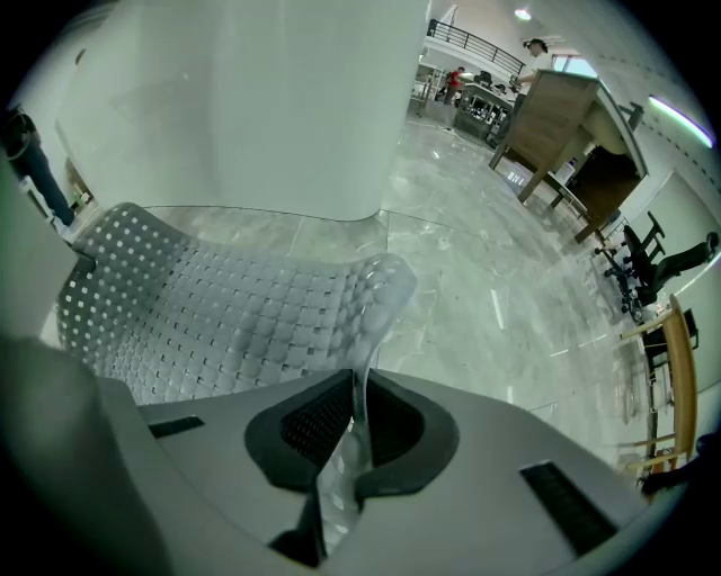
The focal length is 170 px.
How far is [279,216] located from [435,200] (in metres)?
0.41

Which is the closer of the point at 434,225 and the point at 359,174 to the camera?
the point at 359,174

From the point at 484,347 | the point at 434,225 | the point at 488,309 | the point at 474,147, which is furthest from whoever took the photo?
the point at 474,147

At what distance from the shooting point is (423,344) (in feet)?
0.73

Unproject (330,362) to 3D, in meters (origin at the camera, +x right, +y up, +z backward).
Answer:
(-0.035, -0.098, -0.194)

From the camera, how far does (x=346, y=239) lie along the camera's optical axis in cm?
30.8

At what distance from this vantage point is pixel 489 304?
0.27m

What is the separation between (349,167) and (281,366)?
307 mm

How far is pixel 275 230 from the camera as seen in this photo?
300mm

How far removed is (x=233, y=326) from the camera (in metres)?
0.20

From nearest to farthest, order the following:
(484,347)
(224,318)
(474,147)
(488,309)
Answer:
1. (224,318)
2. (484,347)
3. (488,309)
4. (474,147)

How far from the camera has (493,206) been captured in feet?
1.65

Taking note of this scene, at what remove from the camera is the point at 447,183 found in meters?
0.52

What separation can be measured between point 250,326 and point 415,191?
1.649 feet

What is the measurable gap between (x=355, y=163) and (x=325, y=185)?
0.215 feet

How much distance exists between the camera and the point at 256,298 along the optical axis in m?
0.22

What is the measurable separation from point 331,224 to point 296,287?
153mm

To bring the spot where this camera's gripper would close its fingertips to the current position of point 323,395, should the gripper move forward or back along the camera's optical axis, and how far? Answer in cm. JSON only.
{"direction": "back", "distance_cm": 2.9}

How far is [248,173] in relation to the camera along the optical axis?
0.26 m

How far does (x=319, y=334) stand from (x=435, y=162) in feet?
2.73

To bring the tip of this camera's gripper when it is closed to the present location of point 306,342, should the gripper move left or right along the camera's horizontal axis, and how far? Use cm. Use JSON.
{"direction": "left", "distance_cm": 5.9}

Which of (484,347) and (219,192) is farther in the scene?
(219,192)

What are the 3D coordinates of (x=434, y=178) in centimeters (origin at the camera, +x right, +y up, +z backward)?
(26.7, 37.3, -52.0)

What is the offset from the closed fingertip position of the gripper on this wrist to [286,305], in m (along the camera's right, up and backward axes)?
(-0.094, 0.021, -0.119)

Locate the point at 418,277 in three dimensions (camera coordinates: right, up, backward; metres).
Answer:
(0.102, 0.010, -0.283)

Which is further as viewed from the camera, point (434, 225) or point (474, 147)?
point (474, 147)

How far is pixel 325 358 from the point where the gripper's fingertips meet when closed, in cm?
10.4
